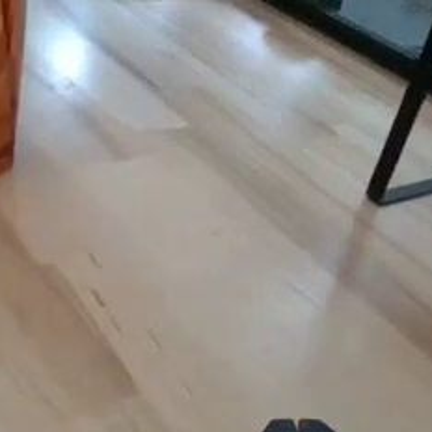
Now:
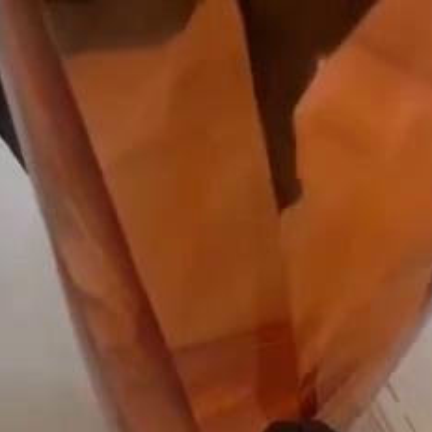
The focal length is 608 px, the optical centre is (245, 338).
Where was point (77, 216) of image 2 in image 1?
moved
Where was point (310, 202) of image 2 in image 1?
moved
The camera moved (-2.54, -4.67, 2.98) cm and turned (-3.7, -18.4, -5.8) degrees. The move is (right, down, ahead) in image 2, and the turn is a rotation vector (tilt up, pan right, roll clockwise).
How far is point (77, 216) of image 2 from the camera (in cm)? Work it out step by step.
In image 1: it moved, so can't triangulate
Depth ≈ 8.7 cm
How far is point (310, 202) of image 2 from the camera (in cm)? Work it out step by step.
In image 1: it moved, so can't triangulate
Depth ≈ 8.3 cm
